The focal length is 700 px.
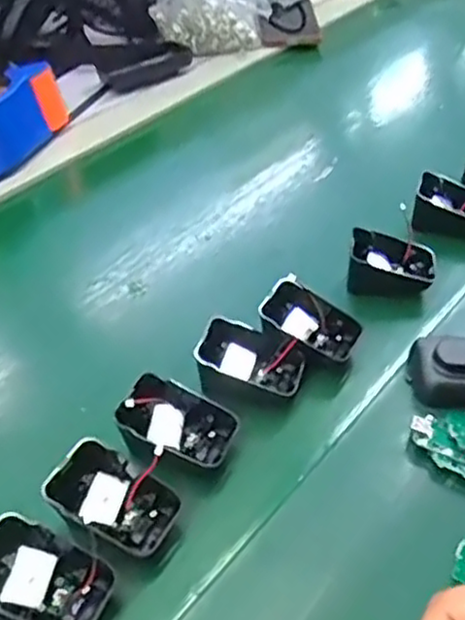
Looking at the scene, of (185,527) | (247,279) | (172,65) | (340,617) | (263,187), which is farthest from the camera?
(172,65)

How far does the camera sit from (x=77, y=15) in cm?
91.2

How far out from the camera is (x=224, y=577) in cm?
37.0

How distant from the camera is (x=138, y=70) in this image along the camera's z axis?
820mm

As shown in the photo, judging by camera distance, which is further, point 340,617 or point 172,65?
point 172,65

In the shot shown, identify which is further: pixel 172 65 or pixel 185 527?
pixel 172 65

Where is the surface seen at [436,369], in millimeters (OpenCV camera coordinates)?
(132, 38, 442)

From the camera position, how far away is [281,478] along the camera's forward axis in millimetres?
437

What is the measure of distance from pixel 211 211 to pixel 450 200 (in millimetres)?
215

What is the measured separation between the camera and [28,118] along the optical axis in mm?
700

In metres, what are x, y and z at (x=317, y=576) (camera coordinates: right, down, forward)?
(0.046, 0.142, 0.366)

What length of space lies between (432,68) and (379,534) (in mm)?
949

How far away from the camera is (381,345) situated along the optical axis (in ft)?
1.657

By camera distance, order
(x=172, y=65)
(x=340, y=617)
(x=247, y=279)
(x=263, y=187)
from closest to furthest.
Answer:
(x=340, y=617) < (x=247, y=279) < (x=263, y=187) < (x=172, y=65)

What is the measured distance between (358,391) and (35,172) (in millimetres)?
405

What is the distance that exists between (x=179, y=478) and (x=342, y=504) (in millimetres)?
102

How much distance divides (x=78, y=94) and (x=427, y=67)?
2.002 ft

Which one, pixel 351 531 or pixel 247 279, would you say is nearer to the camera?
pixel 351 531

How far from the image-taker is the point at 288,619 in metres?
0.351

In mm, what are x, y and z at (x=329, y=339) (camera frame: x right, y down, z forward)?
(68, 20, 483)

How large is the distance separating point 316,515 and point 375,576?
0.148 feet

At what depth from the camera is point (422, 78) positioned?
115.3 centimetres

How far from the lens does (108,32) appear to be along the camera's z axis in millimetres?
921
